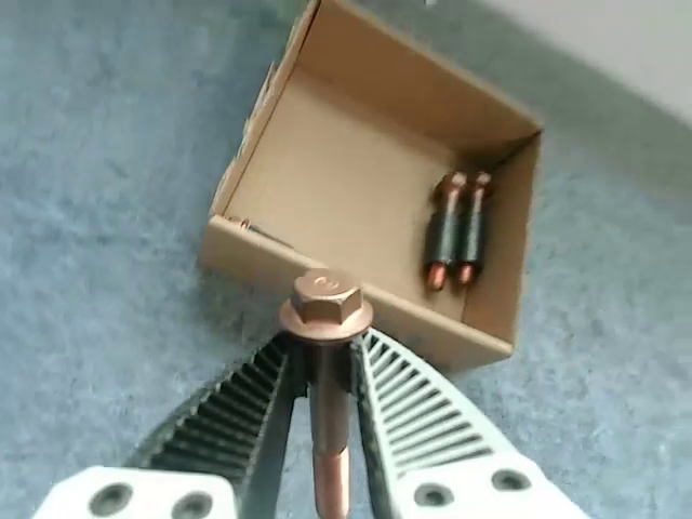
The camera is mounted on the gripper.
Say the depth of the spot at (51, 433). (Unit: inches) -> It's roughly 7.6 inches from the lens.
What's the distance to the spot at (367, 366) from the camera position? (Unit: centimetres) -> Looks like 10.8 centimetres.
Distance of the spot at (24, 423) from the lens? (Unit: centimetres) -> I'd estimate 19.2 centimetres.
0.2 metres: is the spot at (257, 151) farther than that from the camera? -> yes
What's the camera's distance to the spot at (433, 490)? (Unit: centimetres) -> The camera is 7.5 centimetres from the spot at (433, 490).
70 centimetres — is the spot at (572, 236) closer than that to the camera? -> yes
